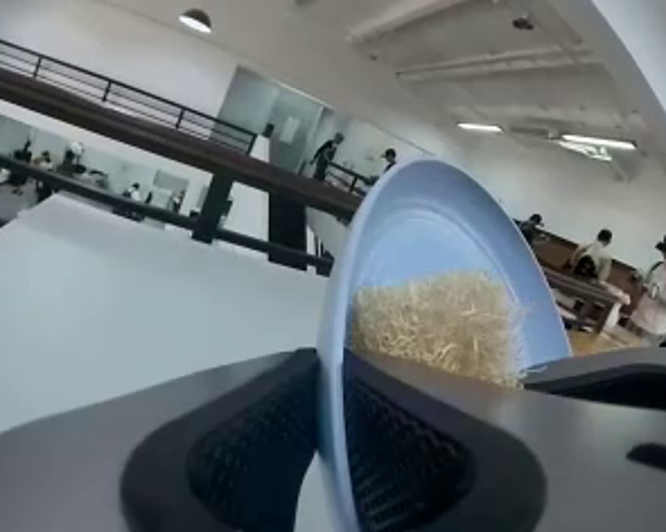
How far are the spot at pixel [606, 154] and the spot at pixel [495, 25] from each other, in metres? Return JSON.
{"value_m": 2.56}

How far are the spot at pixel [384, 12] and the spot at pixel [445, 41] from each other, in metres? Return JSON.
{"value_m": 1.11}

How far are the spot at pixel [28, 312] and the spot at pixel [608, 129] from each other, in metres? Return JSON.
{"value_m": 6.20}

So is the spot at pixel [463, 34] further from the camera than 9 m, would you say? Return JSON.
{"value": false}

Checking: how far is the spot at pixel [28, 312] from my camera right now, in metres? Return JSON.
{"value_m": 0.36}

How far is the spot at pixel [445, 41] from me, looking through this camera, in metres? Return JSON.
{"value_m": 4.43}

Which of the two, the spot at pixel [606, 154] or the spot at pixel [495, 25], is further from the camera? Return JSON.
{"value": "spot at pixel [606, 154]"}

